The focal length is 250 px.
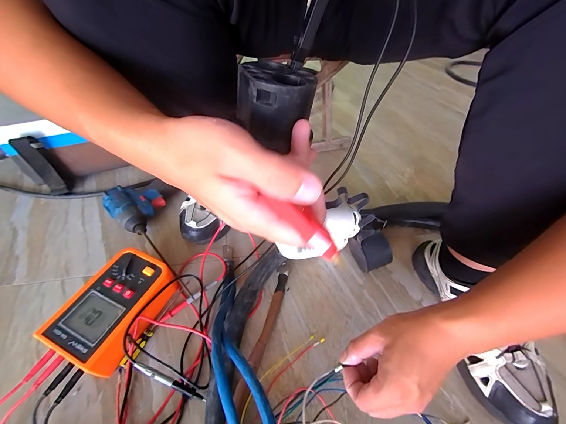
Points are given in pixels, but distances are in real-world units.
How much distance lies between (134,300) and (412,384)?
35.9cm

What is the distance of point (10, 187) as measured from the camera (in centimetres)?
58.6

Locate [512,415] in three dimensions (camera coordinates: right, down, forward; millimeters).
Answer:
(284, 251, 310)

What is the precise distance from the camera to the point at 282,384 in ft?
1.158

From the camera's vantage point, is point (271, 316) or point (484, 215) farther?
point (271, 316)

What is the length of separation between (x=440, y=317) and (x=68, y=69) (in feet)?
1.229

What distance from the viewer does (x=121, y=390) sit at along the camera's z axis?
330 mm

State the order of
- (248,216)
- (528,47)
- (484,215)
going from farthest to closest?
(484,215)
(528,47)
(248,216)

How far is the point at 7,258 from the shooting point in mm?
464

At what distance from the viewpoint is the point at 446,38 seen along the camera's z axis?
240 mm

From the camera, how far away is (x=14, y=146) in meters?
0.476

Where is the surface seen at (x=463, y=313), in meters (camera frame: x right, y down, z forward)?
(0.166, 0.093, 0.231)

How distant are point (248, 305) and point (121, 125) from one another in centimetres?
31.2

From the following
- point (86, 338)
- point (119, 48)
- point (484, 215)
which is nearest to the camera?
point (119, 48)

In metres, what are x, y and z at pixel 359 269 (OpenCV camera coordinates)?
(0.144, 0.110, 0.473)

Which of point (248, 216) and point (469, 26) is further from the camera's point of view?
point (469, 26)

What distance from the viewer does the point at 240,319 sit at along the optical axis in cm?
37.4

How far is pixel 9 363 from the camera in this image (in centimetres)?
35.6

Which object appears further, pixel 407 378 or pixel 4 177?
pixel 4 177

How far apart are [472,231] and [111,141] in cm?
37.9

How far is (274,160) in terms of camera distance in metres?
0.140

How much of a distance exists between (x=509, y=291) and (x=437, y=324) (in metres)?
0.065

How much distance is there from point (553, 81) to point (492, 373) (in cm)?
34.8
